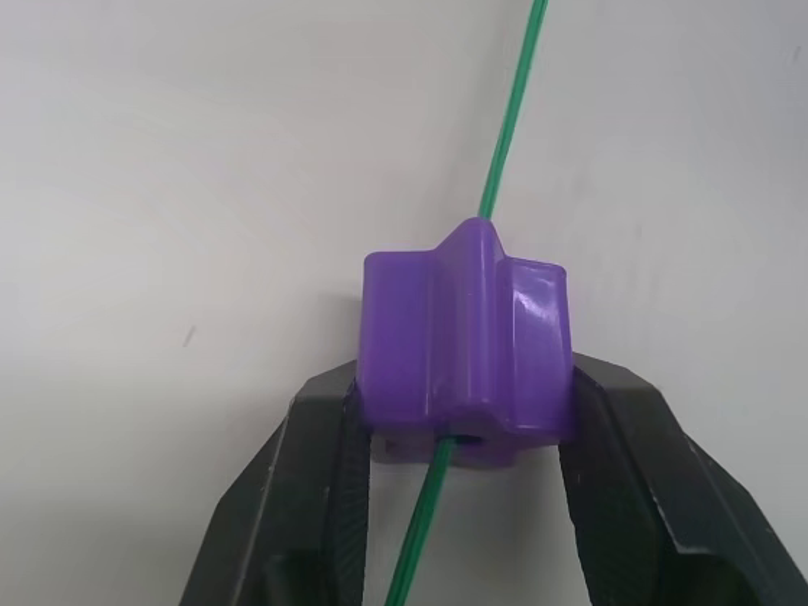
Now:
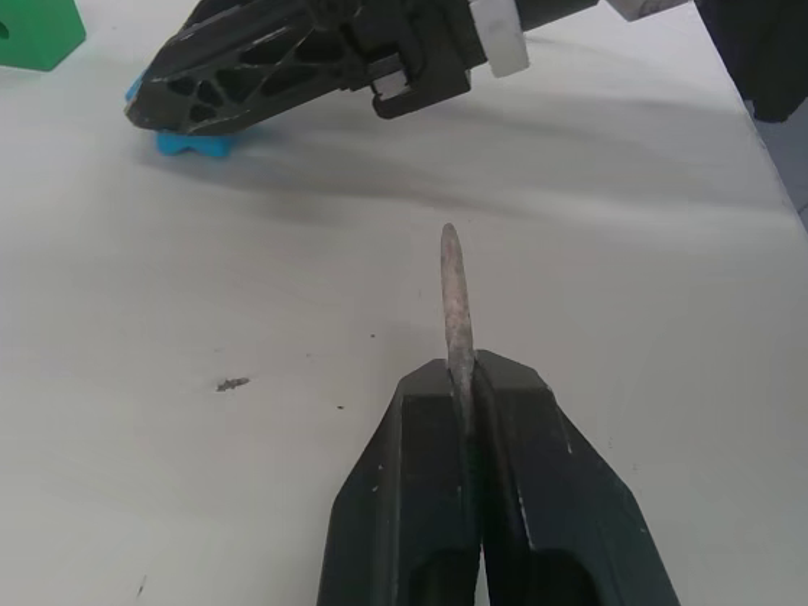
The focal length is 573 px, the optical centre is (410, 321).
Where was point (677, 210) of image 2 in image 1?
out of view
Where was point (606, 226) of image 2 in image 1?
out of view
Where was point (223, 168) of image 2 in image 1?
out of view
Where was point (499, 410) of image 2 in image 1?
on the gripper
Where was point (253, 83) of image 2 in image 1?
out of view
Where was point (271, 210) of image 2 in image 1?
out of view
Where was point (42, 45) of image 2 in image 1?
out of view
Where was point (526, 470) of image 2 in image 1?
on the gripper
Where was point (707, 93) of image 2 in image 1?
out of view
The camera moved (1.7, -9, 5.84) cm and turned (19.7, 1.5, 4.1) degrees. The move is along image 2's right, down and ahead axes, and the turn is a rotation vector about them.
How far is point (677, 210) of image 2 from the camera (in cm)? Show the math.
Match in image 1: out of view, so can't triangulate
Depth by eye ~ 18.5 cm
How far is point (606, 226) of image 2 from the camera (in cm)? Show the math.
Match in image 1: out of view, so can't triangulate
Depth by eye ~ 17.5 cm
